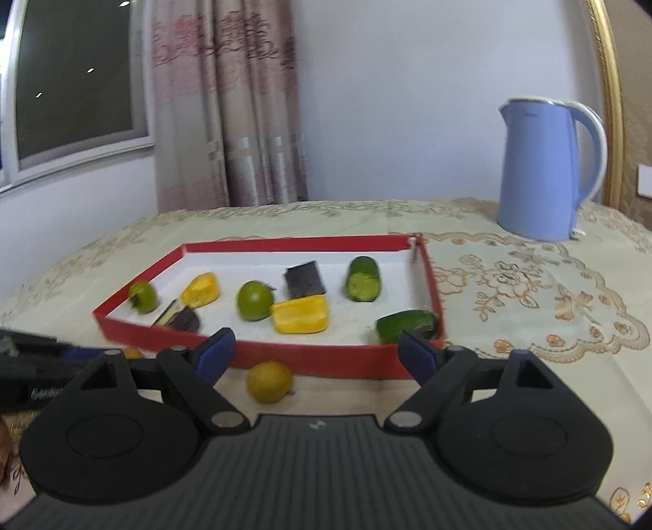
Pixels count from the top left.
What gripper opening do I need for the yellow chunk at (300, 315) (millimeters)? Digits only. 30
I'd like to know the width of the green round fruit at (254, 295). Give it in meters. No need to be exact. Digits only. 0.03
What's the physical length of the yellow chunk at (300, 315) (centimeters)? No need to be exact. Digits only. 5
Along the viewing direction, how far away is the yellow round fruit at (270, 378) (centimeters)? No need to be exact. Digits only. 18
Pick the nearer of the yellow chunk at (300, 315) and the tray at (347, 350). tray
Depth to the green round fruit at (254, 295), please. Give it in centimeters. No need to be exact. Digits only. 26
